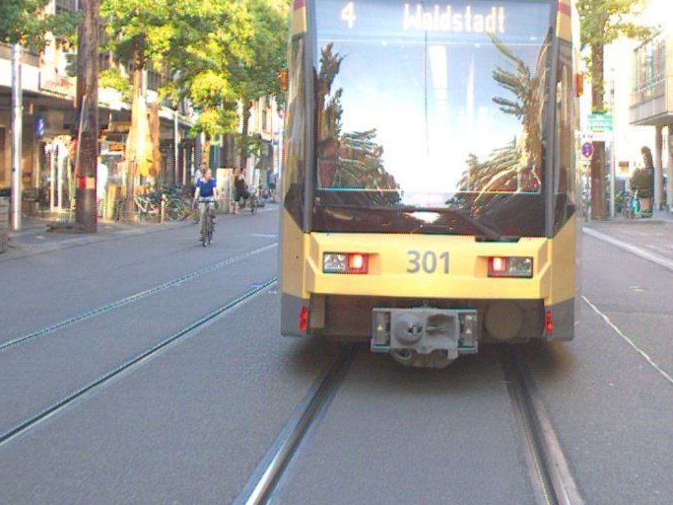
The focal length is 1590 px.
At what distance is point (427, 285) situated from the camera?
11215 millimetres

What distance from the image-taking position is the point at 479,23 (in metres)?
11.9

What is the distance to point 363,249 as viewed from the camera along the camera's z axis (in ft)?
37.3

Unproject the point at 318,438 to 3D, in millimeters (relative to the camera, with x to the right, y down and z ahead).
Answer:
(-98, 1037, 9436)

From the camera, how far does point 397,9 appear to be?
11.9 m

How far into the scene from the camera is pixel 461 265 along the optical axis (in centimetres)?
1127

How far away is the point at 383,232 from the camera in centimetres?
1150

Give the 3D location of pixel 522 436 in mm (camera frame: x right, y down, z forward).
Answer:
(1101, 1036, 9414)

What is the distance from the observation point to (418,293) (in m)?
11.2

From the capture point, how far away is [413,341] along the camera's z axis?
36.0 feet

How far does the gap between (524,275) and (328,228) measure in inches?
57.9

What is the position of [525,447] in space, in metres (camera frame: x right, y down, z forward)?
(1.08, 1.06, 9.07)

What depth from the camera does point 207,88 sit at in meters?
58.8

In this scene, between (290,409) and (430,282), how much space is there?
1.40 metres

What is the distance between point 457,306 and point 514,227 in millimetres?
868
